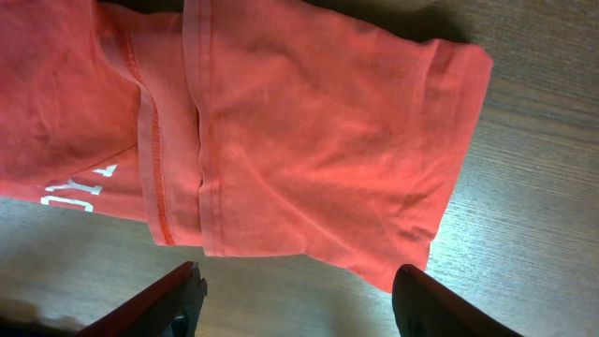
### Judging from the image, how far is point (237, 213) from point (67, 165) in mm? Just the number.
124

### What's the depth of point (67, 165) in this frame in mm? Just the number.
211

### Compute the depth of point (237, 213) in camera coordinates. Answer in mm. Just the number.
216

